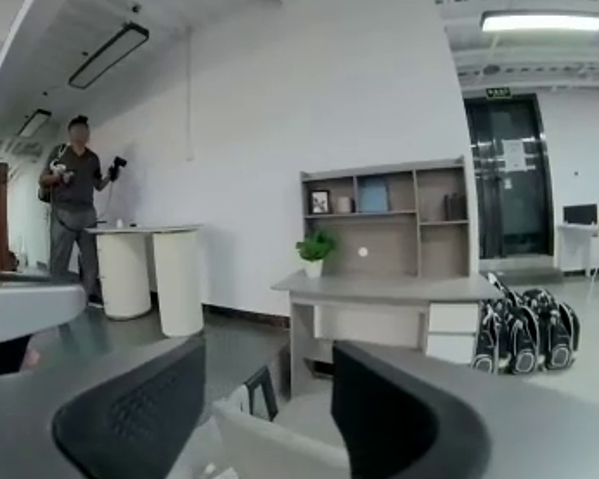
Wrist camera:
The surface at 142,422 to the surface at 127,360, how far?
=> approximately 2.2 cm
depth of the surface at 127,360
=> approximately 7.5 cm
How much farther from the camera is the surface at 177,360 than the surface at 142,422?
=> approximately 2.1 cm
Taking 20 cm as the threshold, is the surface at 148,433 beyond it from the camera? (yes/no)
=> no
Distance between the surface at 173,362 and the surface at 177,360 please
=> approximately 0.2 cm
From where this photo was taken, how far away is the surface at 173,362?
=> approximately 8.8 cm
Depth to the surface at 135,434, please.
=> approximately 6.6 cm
